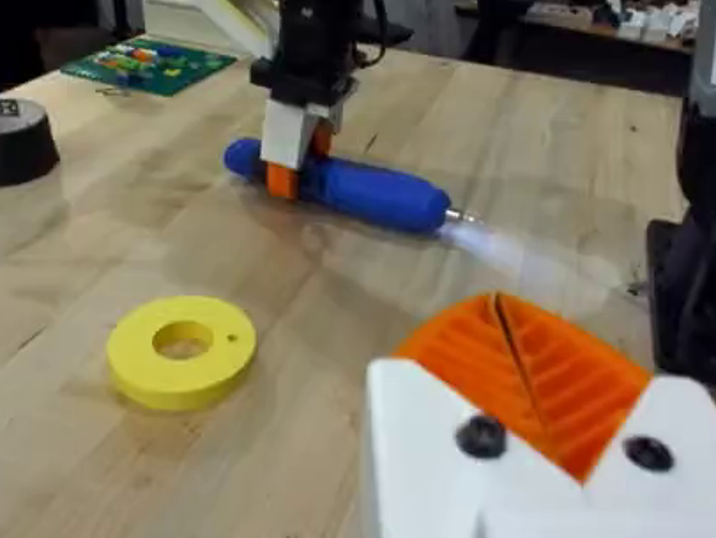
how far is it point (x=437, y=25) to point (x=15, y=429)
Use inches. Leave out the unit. 61.2
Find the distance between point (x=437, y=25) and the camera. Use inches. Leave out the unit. 65.7
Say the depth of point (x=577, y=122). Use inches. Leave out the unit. 31.1
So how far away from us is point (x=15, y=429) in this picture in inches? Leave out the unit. 13.5
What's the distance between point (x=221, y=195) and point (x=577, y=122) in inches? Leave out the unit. 18.0
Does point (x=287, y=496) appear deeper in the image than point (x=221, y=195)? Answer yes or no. no
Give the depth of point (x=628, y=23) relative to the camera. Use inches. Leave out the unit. 63.1
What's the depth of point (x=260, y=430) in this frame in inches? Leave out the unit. 14.1
